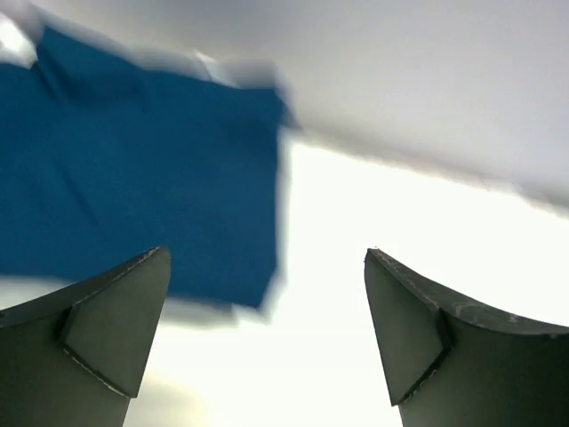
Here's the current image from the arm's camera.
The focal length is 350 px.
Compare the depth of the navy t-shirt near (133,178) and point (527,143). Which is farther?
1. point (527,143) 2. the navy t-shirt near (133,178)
1
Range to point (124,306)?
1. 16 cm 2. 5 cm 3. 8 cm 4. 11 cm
4
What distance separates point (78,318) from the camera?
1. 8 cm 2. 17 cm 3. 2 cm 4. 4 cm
1
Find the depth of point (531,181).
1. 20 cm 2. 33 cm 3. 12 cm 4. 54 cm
4
